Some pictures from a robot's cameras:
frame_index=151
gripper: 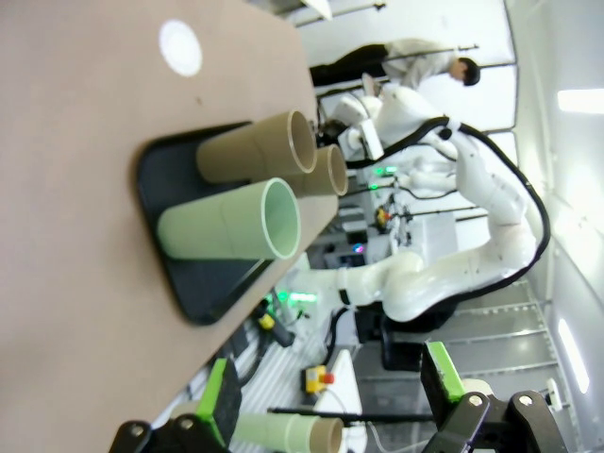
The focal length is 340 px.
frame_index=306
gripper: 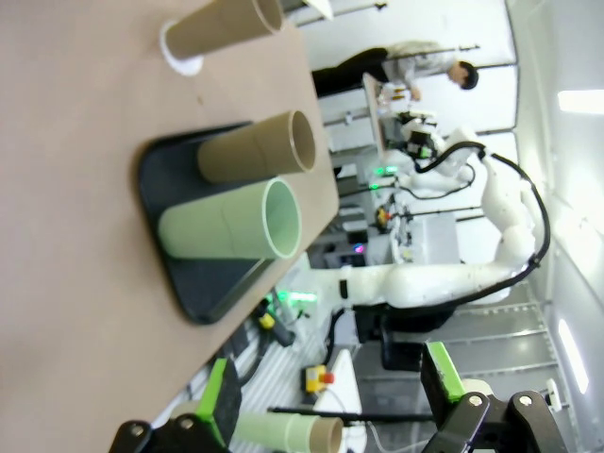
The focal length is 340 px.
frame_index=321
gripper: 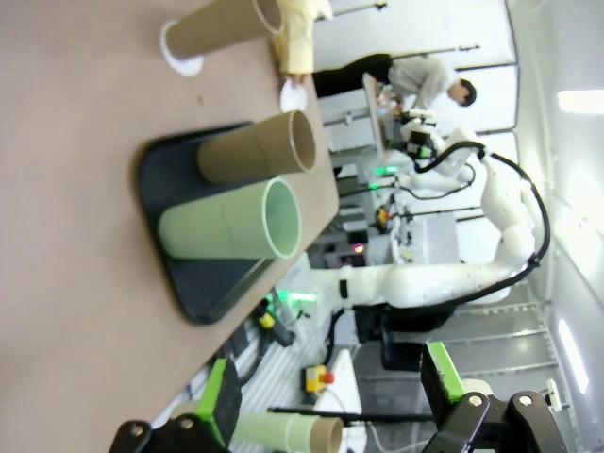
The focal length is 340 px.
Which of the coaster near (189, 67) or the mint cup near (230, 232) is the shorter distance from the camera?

mint cup

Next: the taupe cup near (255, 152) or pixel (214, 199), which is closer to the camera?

pixel (214, 199)

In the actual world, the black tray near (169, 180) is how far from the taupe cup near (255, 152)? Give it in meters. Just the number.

0.12

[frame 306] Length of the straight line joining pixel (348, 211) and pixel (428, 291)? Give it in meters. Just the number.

1.89

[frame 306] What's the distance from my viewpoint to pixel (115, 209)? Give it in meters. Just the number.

0.34

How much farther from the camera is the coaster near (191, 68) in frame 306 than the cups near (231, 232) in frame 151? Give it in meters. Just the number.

0.13

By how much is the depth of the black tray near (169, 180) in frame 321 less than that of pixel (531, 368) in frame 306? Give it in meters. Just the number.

2.33

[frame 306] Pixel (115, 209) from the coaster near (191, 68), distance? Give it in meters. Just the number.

0.26

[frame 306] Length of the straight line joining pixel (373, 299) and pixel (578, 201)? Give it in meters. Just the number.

3.25

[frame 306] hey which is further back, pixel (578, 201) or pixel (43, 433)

pixel (578, 201)

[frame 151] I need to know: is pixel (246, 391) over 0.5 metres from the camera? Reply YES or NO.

YES

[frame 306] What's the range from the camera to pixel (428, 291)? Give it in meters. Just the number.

0.85

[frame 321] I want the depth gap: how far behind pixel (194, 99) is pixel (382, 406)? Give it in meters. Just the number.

2.60

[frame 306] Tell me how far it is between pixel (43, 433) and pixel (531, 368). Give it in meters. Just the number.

3.80

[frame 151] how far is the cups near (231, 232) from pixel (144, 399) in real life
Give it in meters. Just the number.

0.23

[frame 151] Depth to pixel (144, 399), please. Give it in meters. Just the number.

0.34

